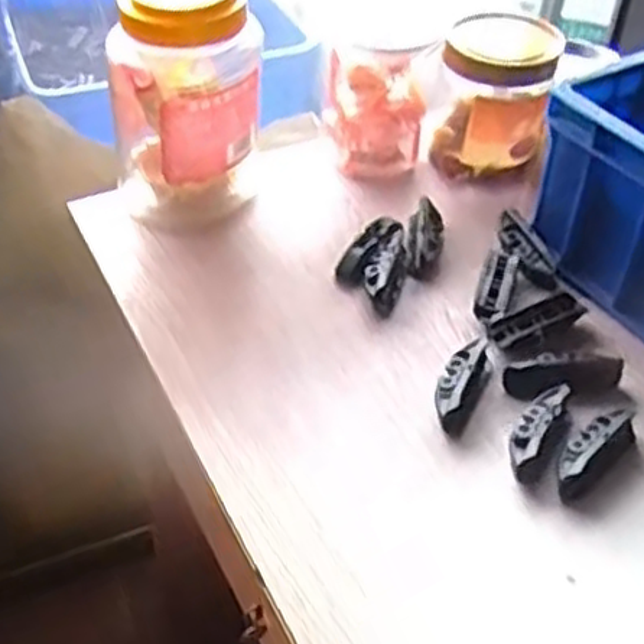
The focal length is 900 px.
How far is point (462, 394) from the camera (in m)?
0.536
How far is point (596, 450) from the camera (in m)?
0.495
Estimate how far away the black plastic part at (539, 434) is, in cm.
51.6
